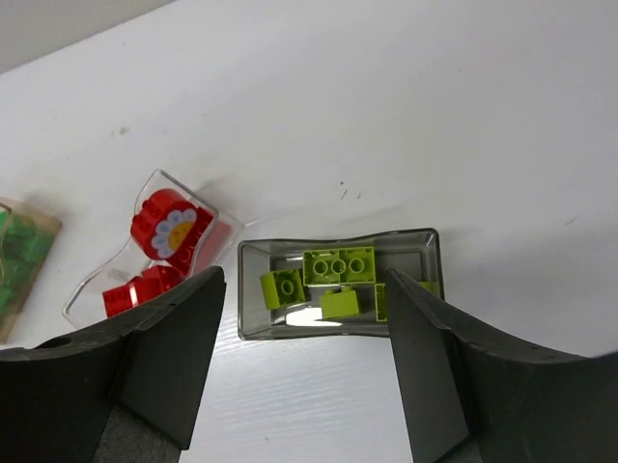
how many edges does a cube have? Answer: 12 edges
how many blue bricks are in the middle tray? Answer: none, those are lime green
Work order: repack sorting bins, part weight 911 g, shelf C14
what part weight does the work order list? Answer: The work order lists a part weight of 911 g.
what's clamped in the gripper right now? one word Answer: Nothing
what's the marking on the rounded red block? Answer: It has a flower with pale petals and a yellow-orange center.
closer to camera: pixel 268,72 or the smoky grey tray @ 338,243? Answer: The smoky grey tray @ 338,243 is closest.
